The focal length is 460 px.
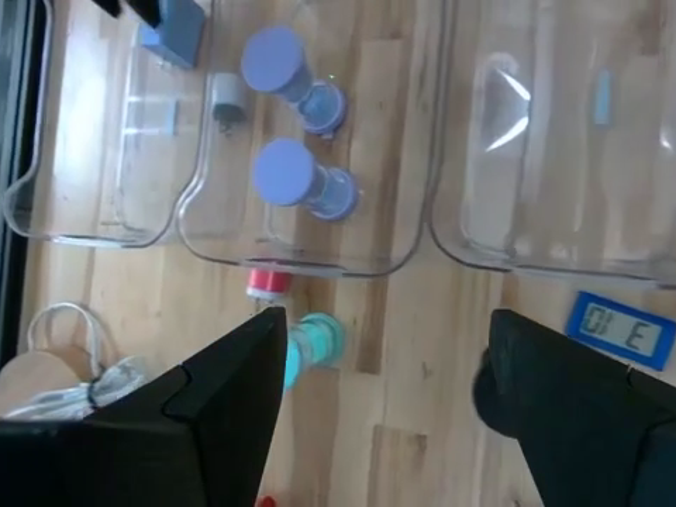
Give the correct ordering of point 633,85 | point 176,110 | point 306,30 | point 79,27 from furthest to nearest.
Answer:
point 79,27 > point 176,110 > point 306,30 > point 633,85

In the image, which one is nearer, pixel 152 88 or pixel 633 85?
pixel 633 85

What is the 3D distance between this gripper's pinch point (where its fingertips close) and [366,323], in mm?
273

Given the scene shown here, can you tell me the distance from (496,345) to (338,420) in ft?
1.01

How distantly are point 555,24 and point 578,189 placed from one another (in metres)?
0.13

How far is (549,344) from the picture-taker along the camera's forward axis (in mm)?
83

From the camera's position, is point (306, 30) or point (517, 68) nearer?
point (517, 68)

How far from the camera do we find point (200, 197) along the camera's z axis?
43.9 cm

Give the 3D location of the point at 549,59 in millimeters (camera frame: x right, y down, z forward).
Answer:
(161, -147, 342)

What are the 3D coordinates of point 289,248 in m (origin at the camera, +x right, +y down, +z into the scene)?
(-0.043, -0.004, 0.405)

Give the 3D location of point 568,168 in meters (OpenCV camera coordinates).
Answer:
(0.171, -0.063, 0.335)

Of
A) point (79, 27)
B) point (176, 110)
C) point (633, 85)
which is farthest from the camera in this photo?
point (79, 27)

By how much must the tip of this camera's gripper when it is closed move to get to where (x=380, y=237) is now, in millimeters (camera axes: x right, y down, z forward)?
(24, -33, 270)

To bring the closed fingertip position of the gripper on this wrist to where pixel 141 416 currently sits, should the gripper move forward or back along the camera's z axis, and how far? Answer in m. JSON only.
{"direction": "back", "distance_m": 0.049}

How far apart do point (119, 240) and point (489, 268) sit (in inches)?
14.20

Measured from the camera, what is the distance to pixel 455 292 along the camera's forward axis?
0.36m

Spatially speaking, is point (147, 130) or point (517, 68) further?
point (147, 130)

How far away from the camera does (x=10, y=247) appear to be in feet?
1.64

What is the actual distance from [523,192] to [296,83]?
0.609 feet

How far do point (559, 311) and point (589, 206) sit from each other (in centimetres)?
8.0

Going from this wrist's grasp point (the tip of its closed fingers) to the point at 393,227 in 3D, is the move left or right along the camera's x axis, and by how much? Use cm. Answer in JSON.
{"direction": "right", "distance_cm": 3.4}

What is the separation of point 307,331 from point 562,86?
10.63 inches

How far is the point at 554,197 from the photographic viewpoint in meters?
0.34

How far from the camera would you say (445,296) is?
360mm

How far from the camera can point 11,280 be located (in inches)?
19.80

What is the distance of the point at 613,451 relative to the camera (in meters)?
0.06

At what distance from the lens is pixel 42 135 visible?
509 mm
